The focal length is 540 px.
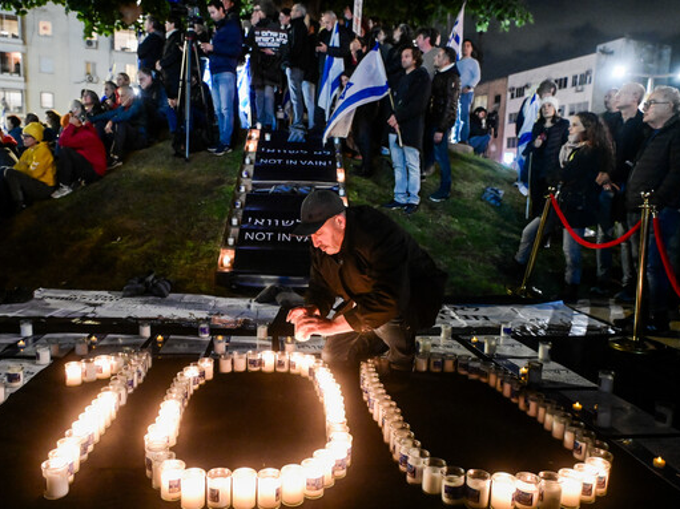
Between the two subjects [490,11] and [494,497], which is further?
[490,11]

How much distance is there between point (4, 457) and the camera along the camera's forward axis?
2.77 m

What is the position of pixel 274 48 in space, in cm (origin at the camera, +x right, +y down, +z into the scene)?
(-120, -379, 991)

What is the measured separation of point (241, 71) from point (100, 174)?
4.91 metres

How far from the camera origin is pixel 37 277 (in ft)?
23.0

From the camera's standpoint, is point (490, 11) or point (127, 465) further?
point (490, 11)

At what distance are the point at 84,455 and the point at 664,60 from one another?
50047 mm

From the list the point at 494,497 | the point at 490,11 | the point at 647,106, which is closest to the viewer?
the point at 494,497

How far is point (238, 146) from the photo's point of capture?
10.3 meters

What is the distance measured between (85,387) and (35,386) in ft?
1.11

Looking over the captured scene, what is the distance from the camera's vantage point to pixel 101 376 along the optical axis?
3971mm

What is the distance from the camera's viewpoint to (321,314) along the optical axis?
4.08 meters

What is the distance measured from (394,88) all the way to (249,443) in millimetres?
7435

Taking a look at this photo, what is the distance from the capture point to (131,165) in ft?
31.9

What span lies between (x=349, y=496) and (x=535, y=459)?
1148 mm

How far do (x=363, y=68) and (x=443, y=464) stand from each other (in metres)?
7.12

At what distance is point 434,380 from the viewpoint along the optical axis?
4.16m

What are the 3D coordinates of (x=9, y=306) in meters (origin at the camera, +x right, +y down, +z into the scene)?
(-3.66, 0.57, 5.89)

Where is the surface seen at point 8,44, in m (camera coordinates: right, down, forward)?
(-20.68, -13.13, 33.20)

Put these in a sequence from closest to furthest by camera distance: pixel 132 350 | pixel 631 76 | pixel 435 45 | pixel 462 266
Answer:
pixel 132 350
pixel 462 266
pixel 435 45
pixel 631 76

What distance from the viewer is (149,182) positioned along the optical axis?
9.04 m

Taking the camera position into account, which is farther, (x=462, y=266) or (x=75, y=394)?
(x=462, y=266)

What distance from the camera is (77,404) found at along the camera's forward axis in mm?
3476
